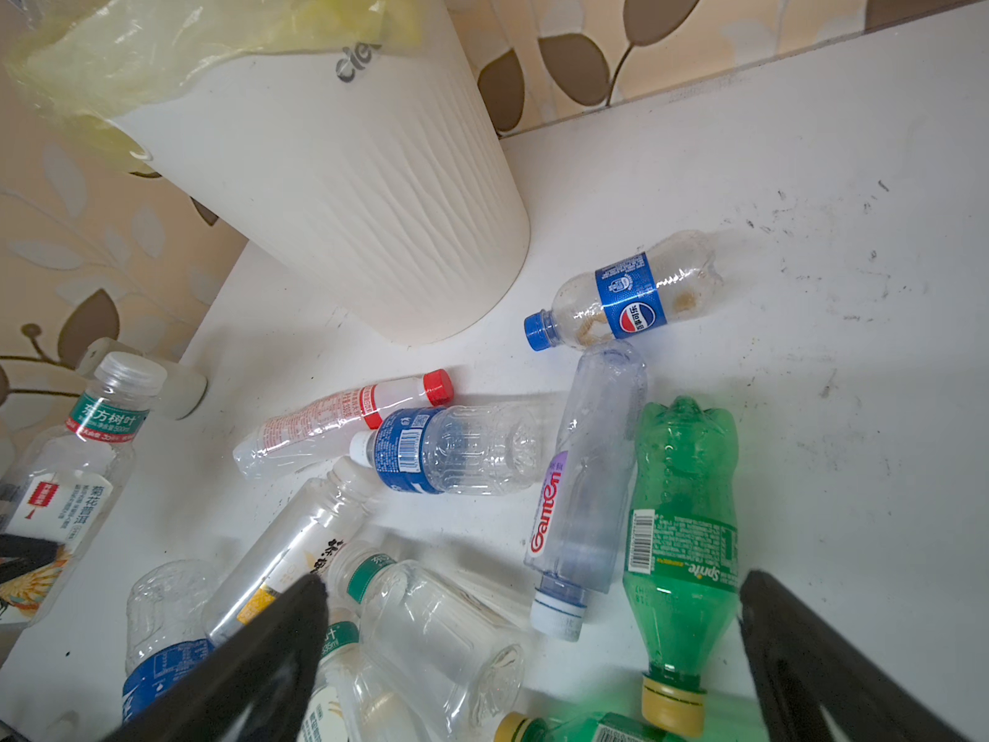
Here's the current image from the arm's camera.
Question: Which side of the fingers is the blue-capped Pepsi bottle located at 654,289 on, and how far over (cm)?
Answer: right 9.0 cm

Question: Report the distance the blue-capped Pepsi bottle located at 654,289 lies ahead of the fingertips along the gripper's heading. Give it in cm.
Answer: about 23.1 cm

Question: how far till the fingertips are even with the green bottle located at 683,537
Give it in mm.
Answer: about 93 mm

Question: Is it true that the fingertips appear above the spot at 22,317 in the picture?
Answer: no

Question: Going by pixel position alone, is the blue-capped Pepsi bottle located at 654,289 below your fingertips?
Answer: no

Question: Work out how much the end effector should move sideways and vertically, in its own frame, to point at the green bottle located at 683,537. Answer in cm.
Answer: right 7.9 cm, down 8.8 cm

